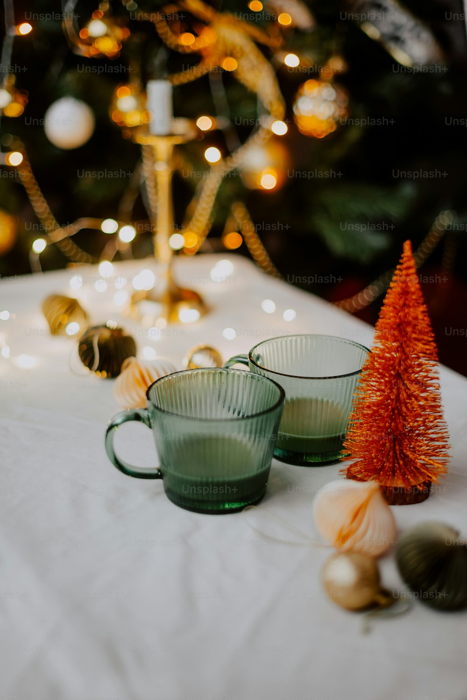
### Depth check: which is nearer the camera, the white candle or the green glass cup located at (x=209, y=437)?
green glass cup

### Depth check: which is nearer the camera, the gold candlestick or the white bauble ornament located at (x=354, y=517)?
white bauble ornament

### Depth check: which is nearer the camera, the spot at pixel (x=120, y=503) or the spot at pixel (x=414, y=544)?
spot at pixel (x=414, y=544)

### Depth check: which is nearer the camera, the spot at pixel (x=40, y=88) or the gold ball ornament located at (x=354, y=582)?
gold ball ornament located at (x=354, y=582)

